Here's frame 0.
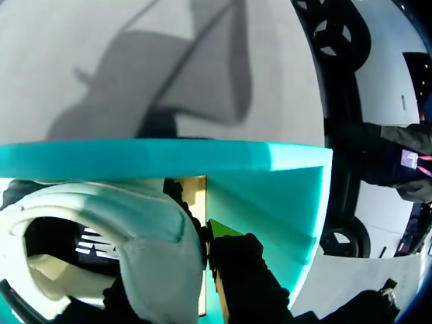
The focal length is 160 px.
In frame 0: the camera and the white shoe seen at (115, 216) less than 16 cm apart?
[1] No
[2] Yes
2
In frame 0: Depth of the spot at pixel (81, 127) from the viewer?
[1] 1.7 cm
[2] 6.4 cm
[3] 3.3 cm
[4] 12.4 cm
4
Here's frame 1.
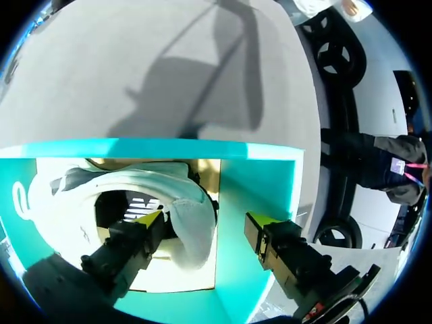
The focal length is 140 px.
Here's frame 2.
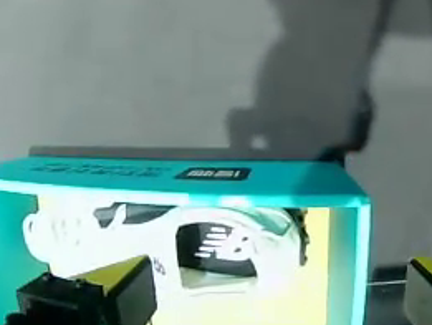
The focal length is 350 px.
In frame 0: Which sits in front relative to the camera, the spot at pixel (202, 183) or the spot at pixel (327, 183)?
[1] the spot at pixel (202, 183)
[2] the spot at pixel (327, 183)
2
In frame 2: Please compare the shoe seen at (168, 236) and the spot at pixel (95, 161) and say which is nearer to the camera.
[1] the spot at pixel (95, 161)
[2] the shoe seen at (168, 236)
2
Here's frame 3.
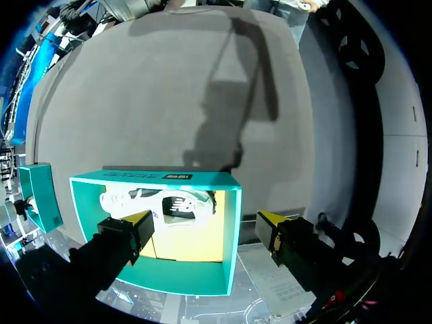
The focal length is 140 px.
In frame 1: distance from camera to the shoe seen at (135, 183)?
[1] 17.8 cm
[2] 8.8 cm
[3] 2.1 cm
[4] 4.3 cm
2
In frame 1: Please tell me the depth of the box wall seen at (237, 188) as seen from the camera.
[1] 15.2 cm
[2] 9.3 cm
1
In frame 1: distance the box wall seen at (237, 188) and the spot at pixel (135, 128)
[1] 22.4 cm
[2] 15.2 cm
2
